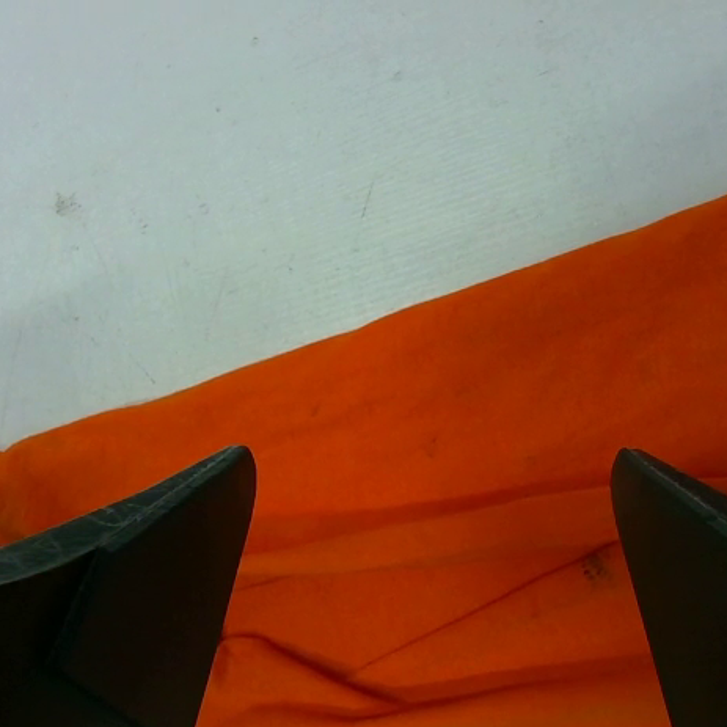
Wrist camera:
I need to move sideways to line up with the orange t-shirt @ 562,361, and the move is 5 centimetres to the right.
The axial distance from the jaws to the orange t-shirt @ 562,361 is 8 centimetres.
